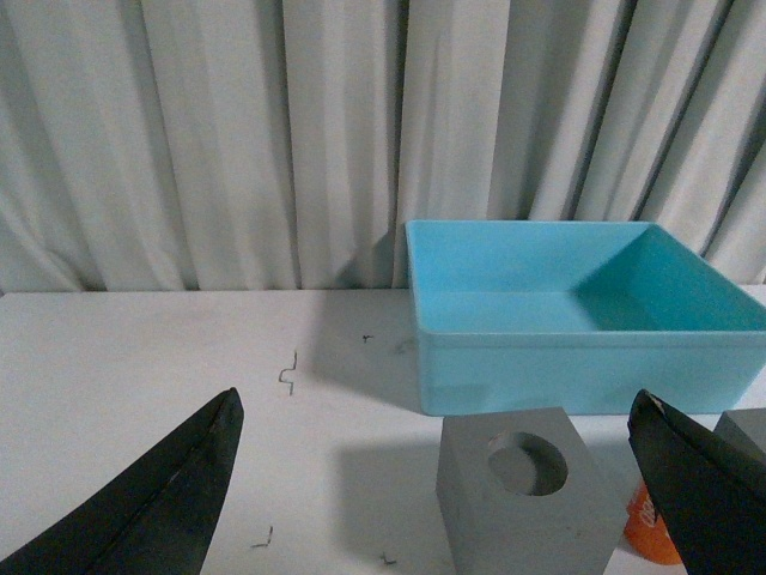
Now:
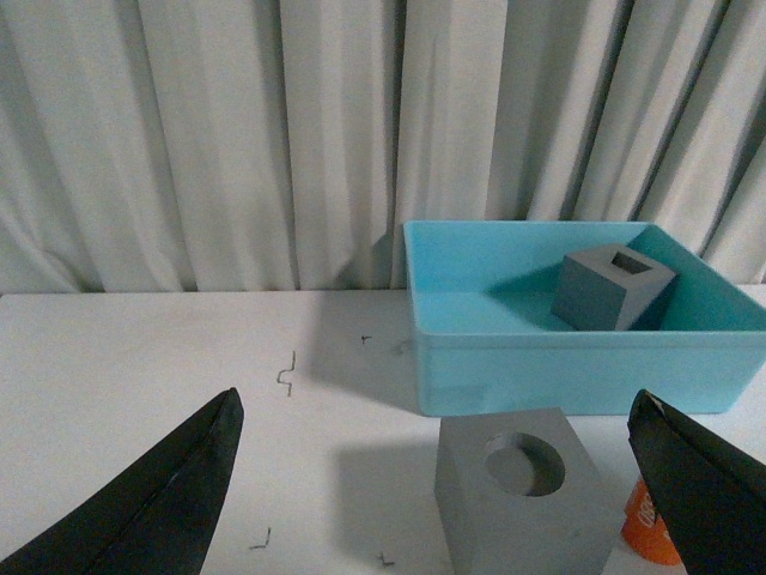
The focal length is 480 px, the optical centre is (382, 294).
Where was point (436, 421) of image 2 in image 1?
[438, 420]
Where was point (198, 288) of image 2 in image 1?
[199, 286]
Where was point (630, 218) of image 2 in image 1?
[631, 218]
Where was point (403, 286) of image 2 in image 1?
[405, 286]
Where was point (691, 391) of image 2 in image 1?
[693, 391]
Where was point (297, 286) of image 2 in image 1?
[298, 285]
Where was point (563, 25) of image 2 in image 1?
[565, 25]
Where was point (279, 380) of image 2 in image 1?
[280, 379]
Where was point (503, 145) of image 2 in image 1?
[505, 145]
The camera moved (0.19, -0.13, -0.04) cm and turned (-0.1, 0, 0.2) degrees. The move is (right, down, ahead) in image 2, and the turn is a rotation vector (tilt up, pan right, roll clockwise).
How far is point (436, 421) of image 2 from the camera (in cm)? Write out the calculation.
In image 1: (438, 420)
Lens distortion: small
With the camera's turn undone = (438, 420) rotated by (0.1, 0, -0.2) degrees = (438, 419)
Disparity in x = 438 − 436 = 2 px, too small to triangulate
Estimated depth ≈ 44.1 cm
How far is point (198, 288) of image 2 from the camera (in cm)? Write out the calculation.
In image 1: (199, 286)
Lens distortion: small
With the camera's turn undone = (199, 286) rotated by (0.1, 0, -0.2) degrees = (199, 286)
Disparity in y = 286 − 288 = -2 px, too small to triangulate
Estimated depth ≈ 63.4 cm
